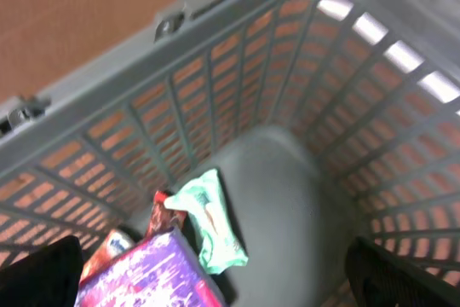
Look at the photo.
Q: Give the along-axis distance from the fingertip plane to the green packet @ x=198, y=199.
(1) 11 cm
(2) 22 cm
A: 2
Q: The red snack packet @ x=166, y=217 closer than 20 cm to the fingertips?
(1) Yes
(2) No
A: 2
Q: Is the green packet @ x=198, y=199 left or right of the robot hand?
(1) left
(2) right
A: 1
